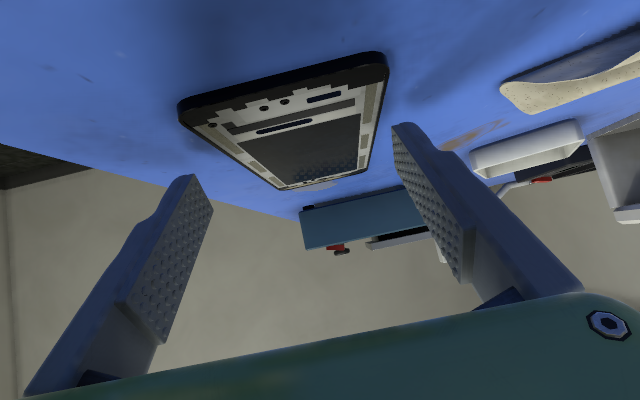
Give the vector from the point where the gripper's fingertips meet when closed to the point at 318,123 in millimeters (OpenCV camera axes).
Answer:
(10, -19, -8)

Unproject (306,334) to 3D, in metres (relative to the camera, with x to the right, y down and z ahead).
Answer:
(-0.070, 0.700, 1.615)

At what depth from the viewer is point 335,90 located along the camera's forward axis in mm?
111

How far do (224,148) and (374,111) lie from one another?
7.0 centimetres

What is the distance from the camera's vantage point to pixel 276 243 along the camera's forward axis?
5.553 feet

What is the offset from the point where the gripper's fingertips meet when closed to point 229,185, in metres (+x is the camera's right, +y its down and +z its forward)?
(-0.055, 0.004, 0.079)

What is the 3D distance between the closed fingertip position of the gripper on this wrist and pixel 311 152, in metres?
0.03

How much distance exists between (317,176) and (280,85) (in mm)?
141

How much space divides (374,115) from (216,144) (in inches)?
2.83

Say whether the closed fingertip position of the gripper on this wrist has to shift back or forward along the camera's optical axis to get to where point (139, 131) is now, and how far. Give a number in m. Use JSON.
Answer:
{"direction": "back", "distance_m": 0.027}

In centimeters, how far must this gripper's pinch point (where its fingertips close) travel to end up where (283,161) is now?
3.9

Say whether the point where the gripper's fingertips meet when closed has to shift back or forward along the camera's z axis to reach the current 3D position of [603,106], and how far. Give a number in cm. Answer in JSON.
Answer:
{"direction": "forward", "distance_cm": 8.2}

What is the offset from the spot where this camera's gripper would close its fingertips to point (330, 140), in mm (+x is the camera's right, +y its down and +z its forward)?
(16, -16, 17)

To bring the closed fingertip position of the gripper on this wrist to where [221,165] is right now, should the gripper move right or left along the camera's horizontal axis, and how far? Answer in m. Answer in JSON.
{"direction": "left", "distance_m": 0.045}

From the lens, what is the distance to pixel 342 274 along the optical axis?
5.361 feet

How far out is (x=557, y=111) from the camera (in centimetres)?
21.4

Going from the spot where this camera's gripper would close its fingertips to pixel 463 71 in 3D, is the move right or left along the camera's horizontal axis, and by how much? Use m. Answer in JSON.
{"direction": "right", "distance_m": 0.069}

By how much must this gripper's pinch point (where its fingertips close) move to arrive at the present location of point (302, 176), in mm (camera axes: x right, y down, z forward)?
(-2, -2, 83)

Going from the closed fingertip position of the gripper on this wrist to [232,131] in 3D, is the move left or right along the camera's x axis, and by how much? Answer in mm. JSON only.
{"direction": "left", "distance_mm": 25}

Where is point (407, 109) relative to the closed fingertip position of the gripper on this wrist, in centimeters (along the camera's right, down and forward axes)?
(5.4, -2.9, 0.7)
